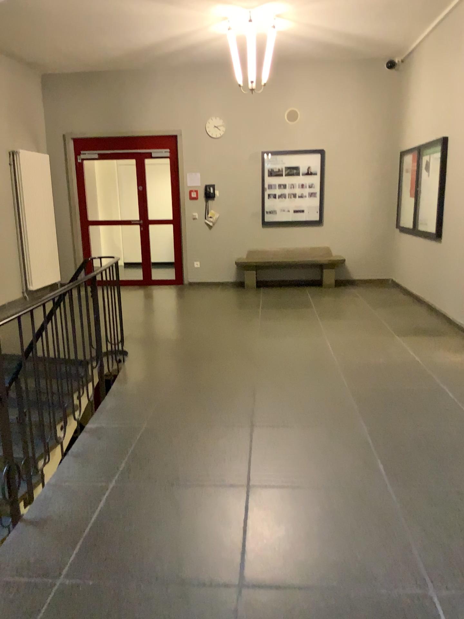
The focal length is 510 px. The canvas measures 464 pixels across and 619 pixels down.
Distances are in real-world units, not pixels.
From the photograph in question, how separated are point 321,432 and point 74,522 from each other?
4.97ft

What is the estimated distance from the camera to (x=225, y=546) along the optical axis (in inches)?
83.5

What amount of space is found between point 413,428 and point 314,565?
1.43 metres

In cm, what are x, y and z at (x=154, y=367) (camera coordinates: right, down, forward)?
(-65, 55, 438)

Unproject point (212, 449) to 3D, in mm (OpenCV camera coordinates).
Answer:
(-105, 844, 2941)

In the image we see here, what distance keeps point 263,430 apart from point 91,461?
3.39ft

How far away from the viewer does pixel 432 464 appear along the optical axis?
107 inches

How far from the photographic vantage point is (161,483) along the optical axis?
260 centimetres

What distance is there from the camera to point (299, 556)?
6.74 ft

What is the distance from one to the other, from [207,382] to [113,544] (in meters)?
1.94

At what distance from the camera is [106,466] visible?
2789 millimetres

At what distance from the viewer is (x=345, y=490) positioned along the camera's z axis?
2.51m

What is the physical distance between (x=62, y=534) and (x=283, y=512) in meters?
0.97

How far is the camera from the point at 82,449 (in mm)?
2988

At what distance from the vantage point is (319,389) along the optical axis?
384 centimetres

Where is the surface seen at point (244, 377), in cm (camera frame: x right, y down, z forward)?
(11, 60, 411)

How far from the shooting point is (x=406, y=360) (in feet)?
14.6
